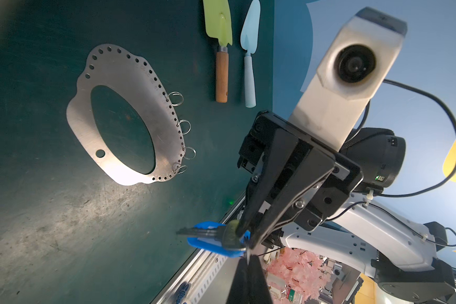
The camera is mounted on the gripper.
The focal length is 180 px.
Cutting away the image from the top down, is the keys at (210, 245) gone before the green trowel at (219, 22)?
no

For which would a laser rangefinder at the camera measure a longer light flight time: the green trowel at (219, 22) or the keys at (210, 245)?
the green trowel

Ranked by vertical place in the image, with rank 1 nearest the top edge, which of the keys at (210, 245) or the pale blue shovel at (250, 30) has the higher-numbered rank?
the keys

